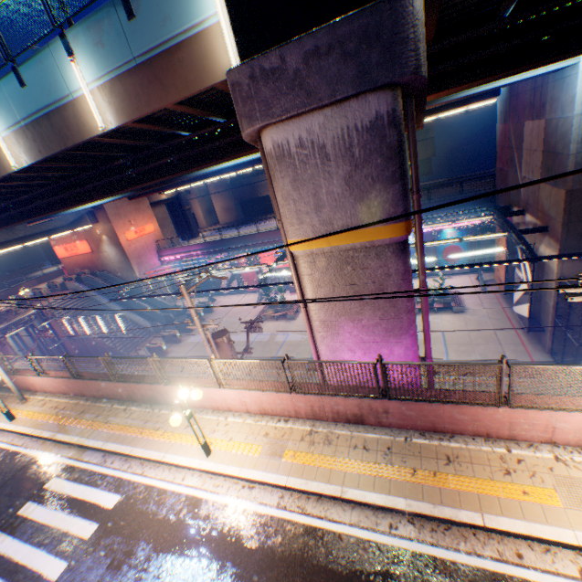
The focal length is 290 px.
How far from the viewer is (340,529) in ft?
20.4

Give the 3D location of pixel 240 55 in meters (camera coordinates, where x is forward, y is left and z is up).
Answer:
(6.57, 1.12, 5.29)

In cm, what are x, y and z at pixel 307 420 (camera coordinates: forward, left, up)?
(873, -49, -388)

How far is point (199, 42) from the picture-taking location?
7337 millimetres

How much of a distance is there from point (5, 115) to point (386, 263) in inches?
550

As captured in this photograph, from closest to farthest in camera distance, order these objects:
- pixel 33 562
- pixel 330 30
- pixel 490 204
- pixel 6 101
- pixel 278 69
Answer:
pixel 330 30, pixel 278 69, pixel 33 562, pixel 6 101, pixel 490 204

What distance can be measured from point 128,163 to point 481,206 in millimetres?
25881

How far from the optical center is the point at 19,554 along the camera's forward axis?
7.43 m

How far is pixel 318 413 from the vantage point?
27.9 feet

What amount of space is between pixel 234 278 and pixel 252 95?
99.6 feet

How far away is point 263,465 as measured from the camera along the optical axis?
25.5 ft

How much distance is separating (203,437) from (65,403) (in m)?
8.09

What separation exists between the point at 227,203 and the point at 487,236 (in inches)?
1857

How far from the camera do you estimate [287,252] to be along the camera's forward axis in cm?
881

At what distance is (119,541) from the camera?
712 cm

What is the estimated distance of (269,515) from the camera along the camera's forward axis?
6.81 m

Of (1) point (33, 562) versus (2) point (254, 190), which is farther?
(2) point (254, 190)

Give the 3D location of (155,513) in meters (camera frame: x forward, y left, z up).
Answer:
(7.52, 3.48, -5.74)

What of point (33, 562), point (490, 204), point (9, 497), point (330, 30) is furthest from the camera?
point (490, 204)

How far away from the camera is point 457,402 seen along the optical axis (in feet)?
22.2

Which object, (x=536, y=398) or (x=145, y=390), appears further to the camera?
(x=145, y=390)

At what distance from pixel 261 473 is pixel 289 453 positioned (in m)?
0.85
